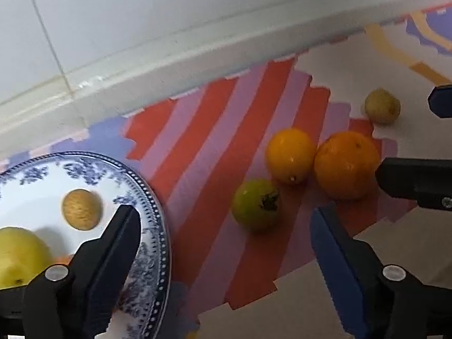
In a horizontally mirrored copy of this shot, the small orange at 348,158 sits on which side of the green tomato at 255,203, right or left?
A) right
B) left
B
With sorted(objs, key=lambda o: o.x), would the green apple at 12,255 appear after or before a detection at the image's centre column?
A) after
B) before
B
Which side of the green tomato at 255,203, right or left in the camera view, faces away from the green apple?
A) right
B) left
A
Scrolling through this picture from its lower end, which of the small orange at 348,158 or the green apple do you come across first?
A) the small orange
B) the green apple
B
